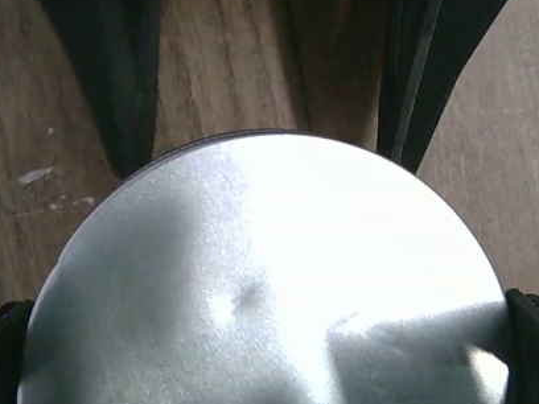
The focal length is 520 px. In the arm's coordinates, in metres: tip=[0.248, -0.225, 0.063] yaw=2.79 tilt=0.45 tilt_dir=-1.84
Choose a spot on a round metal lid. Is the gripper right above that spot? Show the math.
Round metal lid: pixel (272, 293)
Where the gripper would land: (274, 331)
Error right in the picture ~ 0.000 m
Error up in the picture ~ 0.011 m
Picture right, in the arm's axes = (cos(yaw), sin(yaw)) = (cos(2.79), sin(2.79)) = (-0.939, 0.344)
Picture up, in the arm's axes = (-sin(yaw), cos(yaw)) = (-0.344, -0.939)
Move = error right * picture right + error up * picture up = 0.000 * (-0.939, 0.344) + 0.011 * (-0.344, -0.939) = (-0.004, -0.010) m
New position = tip + move = (0.248, -0.225) + (-0.004, -0.010) = (0.244, -0.235) m
Distance to move = sqrt((-0.004)**2 + (-0.010)**2) = 0.011 m
Lined up (within 0.02 m)? 0.011 < 0.02, so yes
